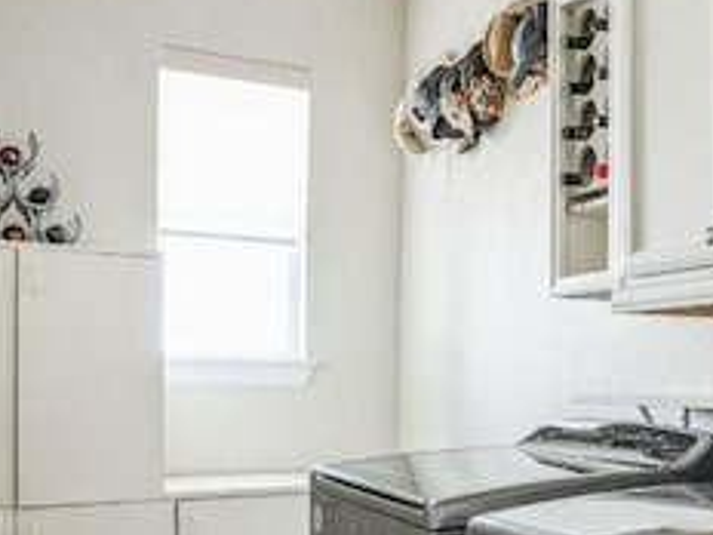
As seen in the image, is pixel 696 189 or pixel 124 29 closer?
pixel 696 189

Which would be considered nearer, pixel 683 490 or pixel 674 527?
pixel 674 527

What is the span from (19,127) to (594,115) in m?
2.13

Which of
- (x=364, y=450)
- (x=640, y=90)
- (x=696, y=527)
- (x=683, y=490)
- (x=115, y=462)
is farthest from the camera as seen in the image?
(x=364, y=450)

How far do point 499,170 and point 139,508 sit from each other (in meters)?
1.63

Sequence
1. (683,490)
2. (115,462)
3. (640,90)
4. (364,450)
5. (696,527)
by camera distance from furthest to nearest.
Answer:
(364,450) > (115,462) > (640,90) > (683,490) > (696,527)

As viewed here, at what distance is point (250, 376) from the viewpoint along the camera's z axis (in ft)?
12.3

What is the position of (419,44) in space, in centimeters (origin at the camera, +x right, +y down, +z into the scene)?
(27, -88, 395)

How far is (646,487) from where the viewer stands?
1.72m

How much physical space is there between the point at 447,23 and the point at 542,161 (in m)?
1.00

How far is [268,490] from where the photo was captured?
332 centimetres

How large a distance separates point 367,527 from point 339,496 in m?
0.18

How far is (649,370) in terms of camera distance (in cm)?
243

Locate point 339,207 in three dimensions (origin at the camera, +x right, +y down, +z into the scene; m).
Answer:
(-0.05, -0.23, 3.96)

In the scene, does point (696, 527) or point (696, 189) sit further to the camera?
point (696, 189)

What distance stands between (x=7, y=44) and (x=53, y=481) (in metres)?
1.52

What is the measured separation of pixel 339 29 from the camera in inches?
158

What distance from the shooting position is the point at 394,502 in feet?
5.79

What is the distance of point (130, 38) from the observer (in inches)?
147

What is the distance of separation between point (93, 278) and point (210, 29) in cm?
115

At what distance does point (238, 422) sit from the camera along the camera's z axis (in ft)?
12.3

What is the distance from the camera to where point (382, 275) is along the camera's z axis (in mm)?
3980

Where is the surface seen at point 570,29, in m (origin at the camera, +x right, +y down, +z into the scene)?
(0.55, -0.60, 2.44)
